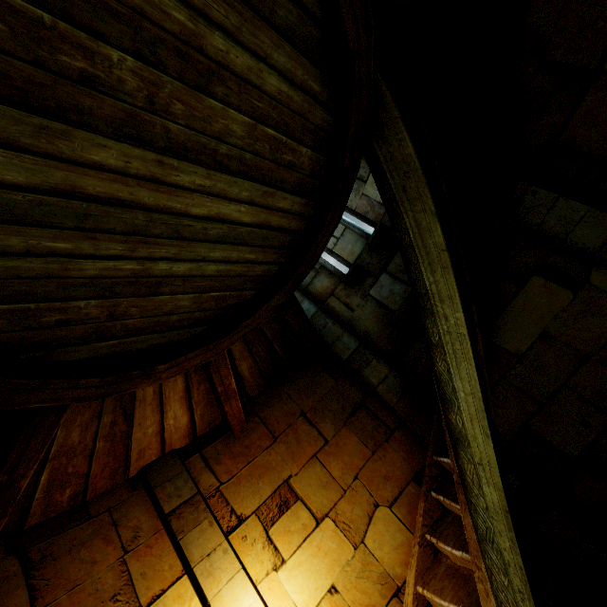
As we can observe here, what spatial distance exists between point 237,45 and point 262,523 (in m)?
5.32

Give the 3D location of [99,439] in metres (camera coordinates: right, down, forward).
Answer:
(-2.33, 1.55, 3.46)

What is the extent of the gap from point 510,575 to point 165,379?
3048 millimetres

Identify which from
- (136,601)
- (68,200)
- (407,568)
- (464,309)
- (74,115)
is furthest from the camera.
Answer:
(407,568)

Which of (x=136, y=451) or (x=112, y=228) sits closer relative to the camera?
(x=112, y=228)

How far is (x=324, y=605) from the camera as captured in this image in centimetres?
380

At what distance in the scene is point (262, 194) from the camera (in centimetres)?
266

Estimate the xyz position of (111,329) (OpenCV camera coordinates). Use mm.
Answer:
(-1530, 208, 2418)

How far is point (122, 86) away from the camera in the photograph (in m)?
1.61

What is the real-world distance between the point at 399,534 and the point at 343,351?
2.79 meters

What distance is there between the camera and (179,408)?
420cm

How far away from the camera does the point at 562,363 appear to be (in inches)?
167

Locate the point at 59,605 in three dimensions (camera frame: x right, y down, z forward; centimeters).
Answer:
(-252, 312, 313)

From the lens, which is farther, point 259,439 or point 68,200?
point 259,439

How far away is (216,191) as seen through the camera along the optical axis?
2342 millimetres

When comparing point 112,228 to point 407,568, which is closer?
point 112,228

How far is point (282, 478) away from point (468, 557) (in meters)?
2.91

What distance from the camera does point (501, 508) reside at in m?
2.32

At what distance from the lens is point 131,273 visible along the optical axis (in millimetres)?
2258

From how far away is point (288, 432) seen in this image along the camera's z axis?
521 cm

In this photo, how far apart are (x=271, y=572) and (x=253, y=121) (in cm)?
512

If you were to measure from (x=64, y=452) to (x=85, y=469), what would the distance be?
21.5 inches

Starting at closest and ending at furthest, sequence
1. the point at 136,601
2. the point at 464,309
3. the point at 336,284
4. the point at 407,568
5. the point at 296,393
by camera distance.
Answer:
the point at 464,309 → the point at 136,601 → the point at 407,568 → the point at 296,393 → the point at 336,284
